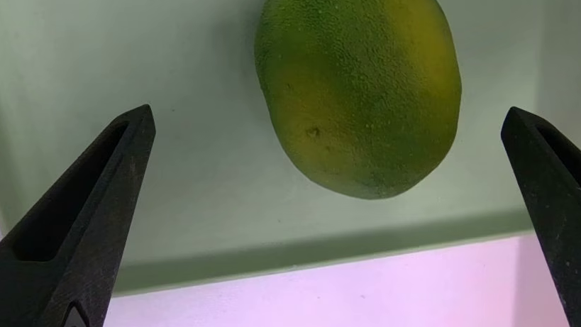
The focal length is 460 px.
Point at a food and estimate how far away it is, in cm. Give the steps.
Pixel: (357, 67)
Endpoints: (264, 94), (451, 38)
Size in pixels = √((451 - 264)² + (94 - 38)²) = 195 px
Real size ≈ 5.7 cm
Distance from the camera = focal length × real size / size in pixels = 460 × 5.7 / 195 = 13.4 cm
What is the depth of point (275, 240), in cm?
21.2
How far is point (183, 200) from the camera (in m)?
0.20
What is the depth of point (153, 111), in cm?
18.3
